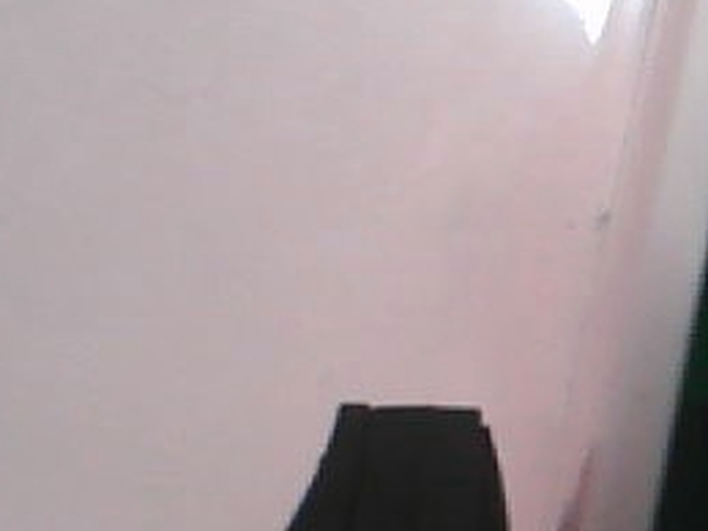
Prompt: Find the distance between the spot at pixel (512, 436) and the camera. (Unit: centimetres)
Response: The depth is 22.8 centimetres.

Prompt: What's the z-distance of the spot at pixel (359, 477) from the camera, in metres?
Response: I'd estimate 0.097 metres.

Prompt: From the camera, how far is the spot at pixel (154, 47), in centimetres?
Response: 21.2 centimetres.

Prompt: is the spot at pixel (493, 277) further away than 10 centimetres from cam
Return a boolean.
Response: True

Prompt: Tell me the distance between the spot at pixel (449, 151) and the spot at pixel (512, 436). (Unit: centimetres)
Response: It's about 4.9 centimetres.

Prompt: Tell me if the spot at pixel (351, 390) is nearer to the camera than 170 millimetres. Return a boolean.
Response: False

